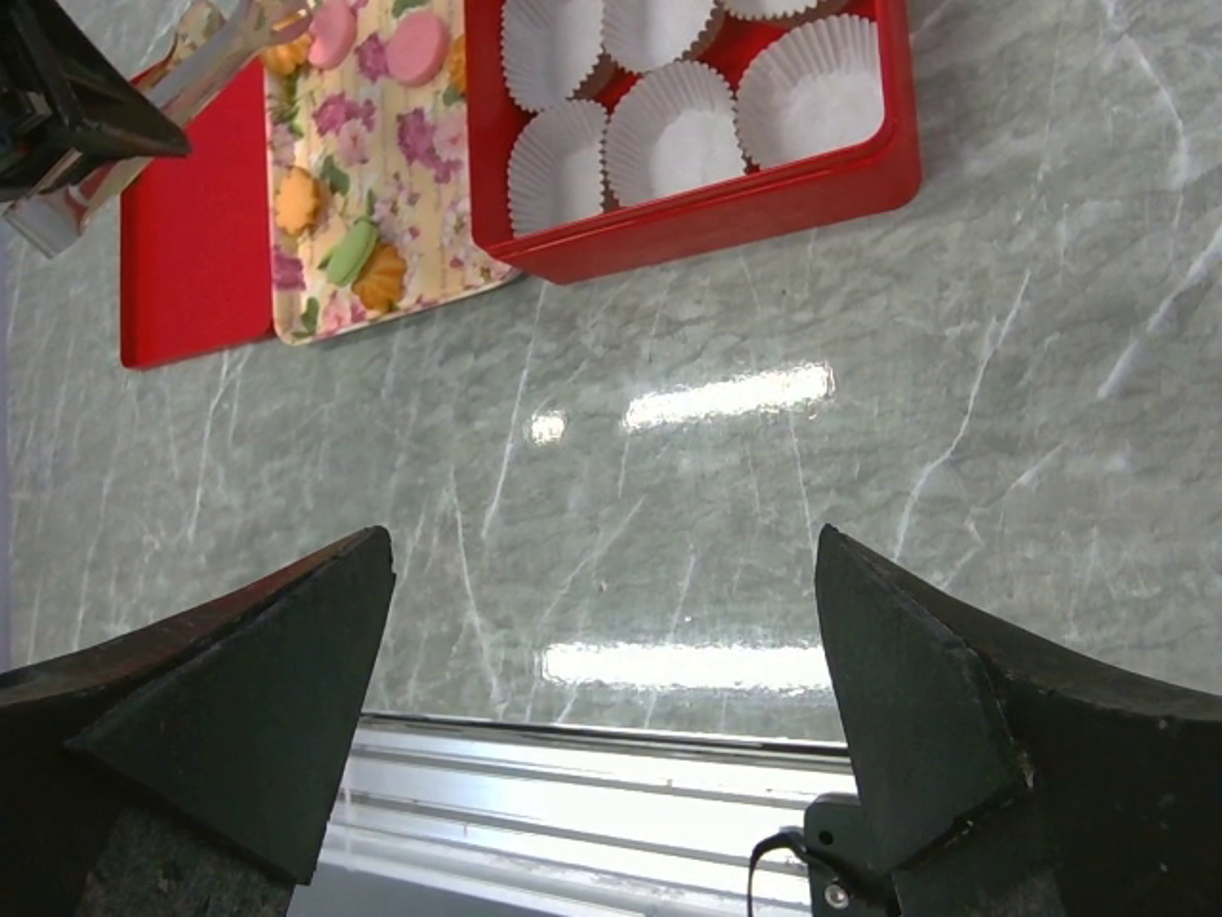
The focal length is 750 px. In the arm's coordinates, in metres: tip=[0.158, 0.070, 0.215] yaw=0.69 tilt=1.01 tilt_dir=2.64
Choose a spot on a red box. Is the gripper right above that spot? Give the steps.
Red box: at (871, 176)
Going straight down, the gripper lands at: (861, 509)
Gap right in the image ≈ 0.014 m
Gap up in the image ≈ 0.132 m
Image right, in the arm's axes = (cos(yaw), sin(yaw)) = (cos(0.69), sin(0.69)) = (0.771, 0.637)
Image up, in the arm's axes = (-sin(yaw), cos(yaw)) = (-0.637, 0.771)
Move = gap right × image right + gap up × image up = 0.014 × (0.771, 0.637) + 0.132 × (-0.637, 0.771) = (-0.073, 0.111) m
New position = tip + move = (0.158, 0.070) + (-0.073, 0.111) = (0.085, 0.181) m
Length of the move = √((-0.073)² + 0.111²) = 0.133 m
Lined up (within 0.02 m)? 0.133 ≥ 0.02, so no
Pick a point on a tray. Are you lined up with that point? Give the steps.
Tray: at (384, 144)
Going straight down, the gripper lands at: (861, 509)
Gap right in the image ≈ -0.297 m
Gap up in the image ≈ 0.228 m
Image right, in the arm's axes = (cos(yaw), sin(yaw)) = (cos(0.69), sin(0.69)) = (0.771, 0.637)
Image up, in the arm's axes = (-sin(yaw), cos(yaw)) = (-0.637, 0.771)
Move = gap right × image right + gap up × image up = -0.297 × (0.771, 0.637) + 0.228 × (-0.637, 0.771) = (-0.374, -0.013) m
New position = tip + move = (0.158, 0.070) + (-0.374, -0.013) = (-0.216, 0.057) m
Length of the move = √((-0.374)² + (-0.013)²) = 0.374 m
Lined up (within 0.02 m)? 0.374 ≥ 0.02, so no
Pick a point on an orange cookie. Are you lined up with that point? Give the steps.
Orange cookie: at (379, 285)
Going straight down, the gripper lands at: (861, 509)
Gap right in the image ≈ -0.288 m
Gap up in the image ≈ 0.133 m
Image right, in the arm's axes = (cos(yaw), sin(yaw)) = (cos(0.69), sin(0.69)) = (0.771, 0.637)
Image up, in the arm's axes = (-sin(yaw), cos(yaw)) = (-0.637, 0.771)
Move = gap right × image right + gap up × image up = -0.288 × (0.771, 0.637) + 0.133 × (-0.637, 0.771) = (-0.307, -0.081) m
New position = tip + move = (0.158, 0.070) + (-0.307, -0.081) = (-0.149, -0.011) m
Length of the move = √((-0.307)² + (-0.081)²) = 0.318 m
Lined up (within 0.02 m)? 0.318 ≥ 0.02, so no
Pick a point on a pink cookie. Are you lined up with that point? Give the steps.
Pink cookie: at (417, 46)
Going straight down, the gripper lands at: (861, 509)
Gap right in the image ≈ -0.264 m
Gap up in the image ≈ 0.280 m
Image right, in the arm's axes = (cos(yaw), sin(yaw)) = (cos(0.69), sin(0.69)) = (0.771, 0.637)
Image up, in the arm's axes = (-sin(yaw), cos(yaw)) = (-0.637, 0.771)
Move = gap right × image right + gap up × image up = -0.264 × (0.771, 0.637) + 0.280 × (-0.637, 0.771) = (-0.382, 0.048) m
New position = tip + move = (0.158, 0.070) + (-0.382, 0.048) = (-0.224, 0.118) m
Length of the move = √((-0.382)² + 0.048²) = 0.385 m
Lined up (within 0.02 m)? 0.385 ≥ 0.02, so no
